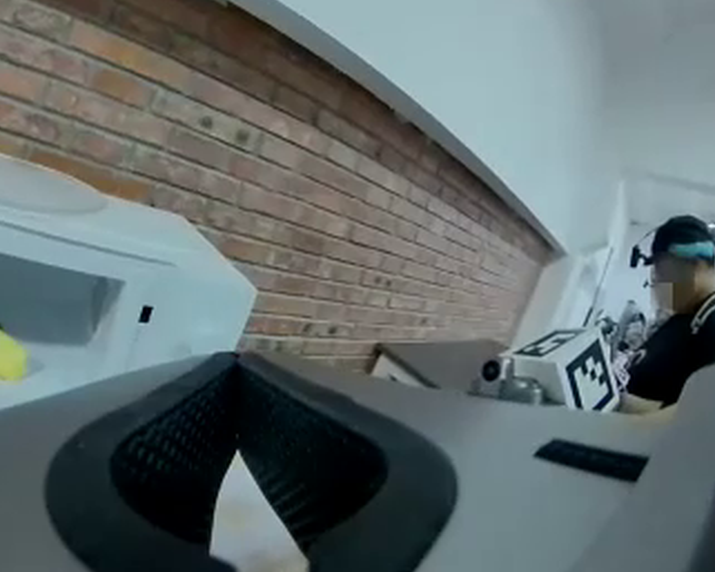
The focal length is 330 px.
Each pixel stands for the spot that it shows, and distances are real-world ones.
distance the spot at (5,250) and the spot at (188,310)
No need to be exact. 20 centimetres
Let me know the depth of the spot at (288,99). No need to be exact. 63 centimetres
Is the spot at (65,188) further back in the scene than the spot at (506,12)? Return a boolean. False
